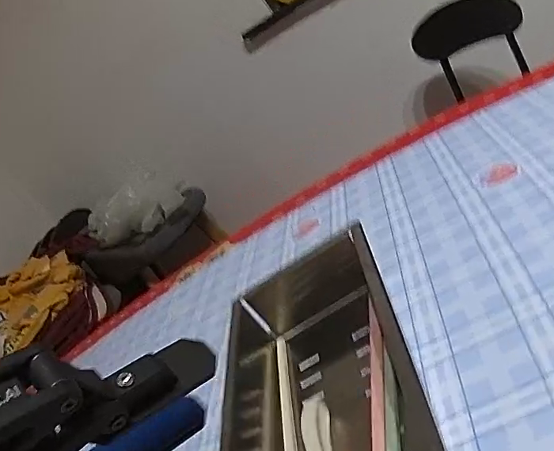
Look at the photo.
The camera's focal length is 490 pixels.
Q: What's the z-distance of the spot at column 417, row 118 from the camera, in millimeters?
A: 1190 mm, roughly.
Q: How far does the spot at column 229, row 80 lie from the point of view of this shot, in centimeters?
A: It's roughly 119.6 cm from the lens.
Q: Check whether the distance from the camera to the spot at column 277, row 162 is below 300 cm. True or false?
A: True.
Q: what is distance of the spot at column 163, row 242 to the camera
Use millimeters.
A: Approximately 1078 mm.
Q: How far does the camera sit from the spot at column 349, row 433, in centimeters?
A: Estimated at 21.4 cm.
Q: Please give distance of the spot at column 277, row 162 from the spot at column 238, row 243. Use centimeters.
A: approx 76.7 cm
